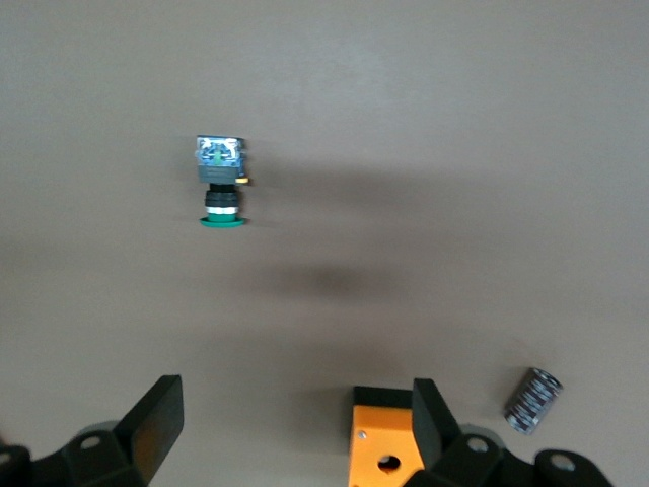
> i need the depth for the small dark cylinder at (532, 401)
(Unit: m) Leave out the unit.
0.392
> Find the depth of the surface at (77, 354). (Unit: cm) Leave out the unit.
41.9
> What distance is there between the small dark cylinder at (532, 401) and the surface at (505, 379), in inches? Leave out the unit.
1.2
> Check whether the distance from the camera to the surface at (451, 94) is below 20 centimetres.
no
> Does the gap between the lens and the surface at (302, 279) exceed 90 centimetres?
no
